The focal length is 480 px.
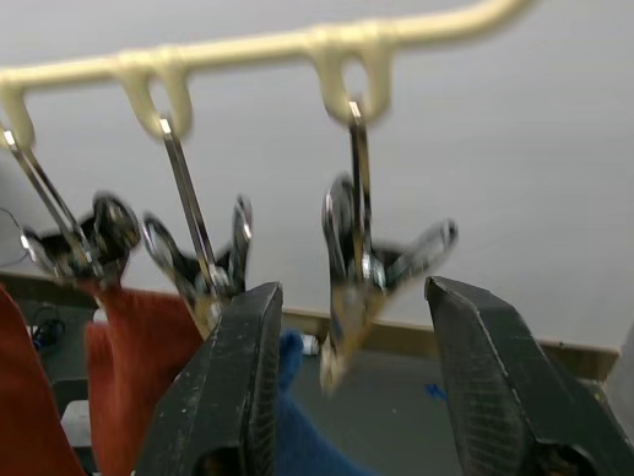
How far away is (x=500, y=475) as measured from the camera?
0.07 m

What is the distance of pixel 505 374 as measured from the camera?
6.7cm

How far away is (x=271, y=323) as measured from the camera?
3.27 inches

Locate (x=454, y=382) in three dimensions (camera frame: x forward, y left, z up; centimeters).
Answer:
(8.8, -2.5, -2.7)

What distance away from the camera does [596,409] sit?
0.204 ft

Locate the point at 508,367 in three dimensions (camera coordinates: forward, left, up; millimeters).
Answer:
(68, -27, -18)

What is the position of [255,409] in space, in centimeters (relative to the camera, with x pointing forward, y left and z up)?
(6.5, 0.8, -2.3)

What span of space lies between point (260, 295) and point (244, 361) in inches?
0.84

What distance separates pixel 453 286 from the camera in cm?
9.8

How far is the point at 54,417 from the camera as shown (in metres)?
0.21

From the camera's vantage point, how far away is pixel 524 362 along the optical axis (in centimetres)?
6.9

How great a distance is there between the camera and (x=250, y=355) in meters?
0.07

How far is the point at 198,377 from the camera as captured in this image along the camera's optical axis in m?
0.07
